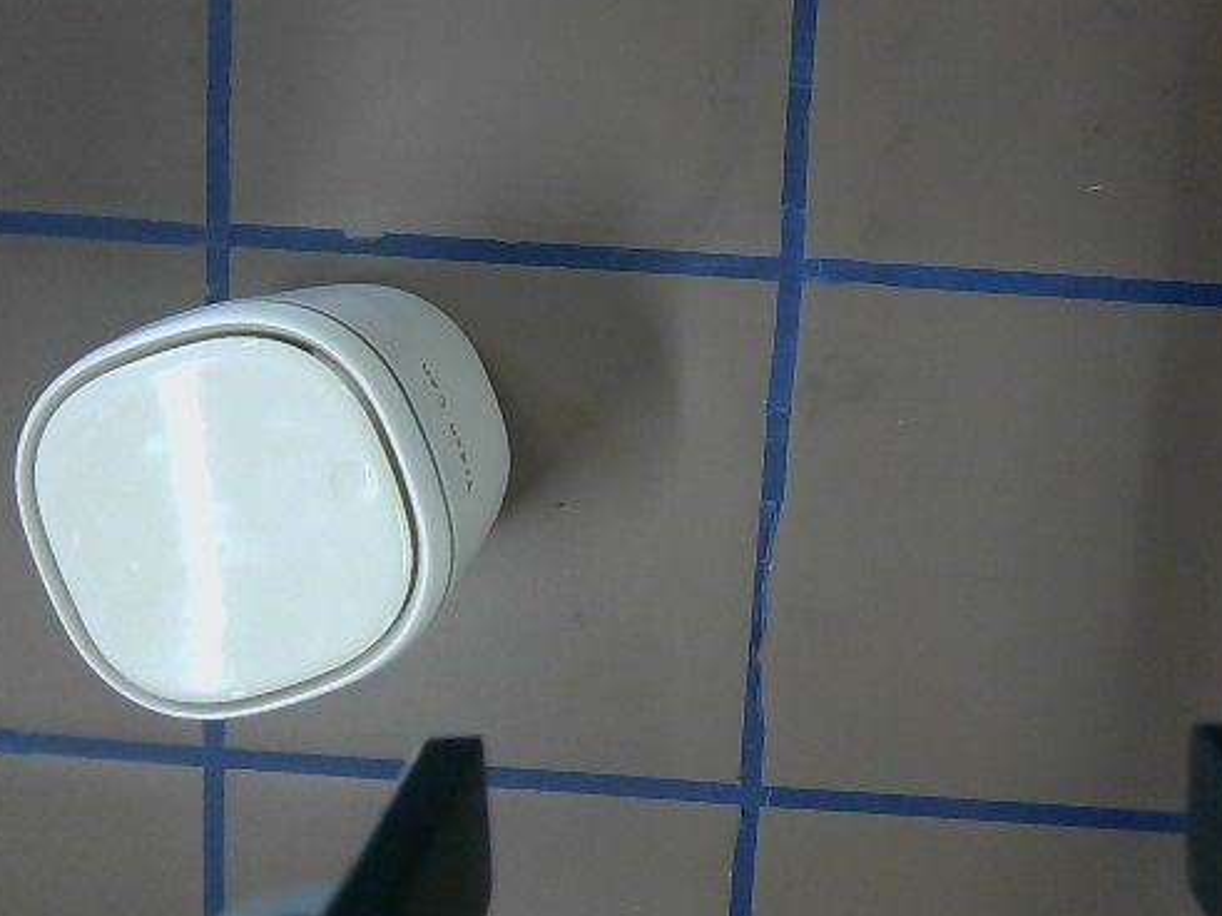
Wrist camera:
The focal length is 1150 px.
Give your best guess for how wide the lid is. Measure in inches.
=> About 5 inches
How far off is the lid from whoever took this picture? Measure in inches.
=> About 14 inches
